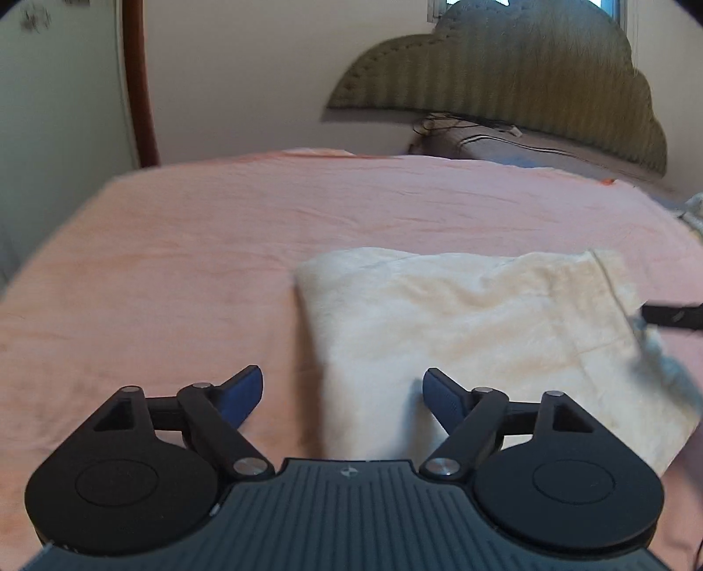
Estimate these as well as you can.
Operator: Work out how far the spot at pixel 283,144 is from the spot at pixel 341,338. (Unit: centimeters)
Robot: 130.3 cm
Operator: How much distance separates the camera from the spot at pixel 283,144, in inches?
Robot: 49.7 in
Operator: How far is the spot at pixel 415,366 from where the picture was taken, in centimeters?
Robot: 16.7 cm
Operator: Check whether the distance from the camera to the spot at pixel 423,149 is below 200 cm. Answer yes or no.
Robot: Yes
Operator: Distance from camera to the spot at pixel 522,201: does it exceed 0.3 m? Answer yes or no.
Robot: Yes
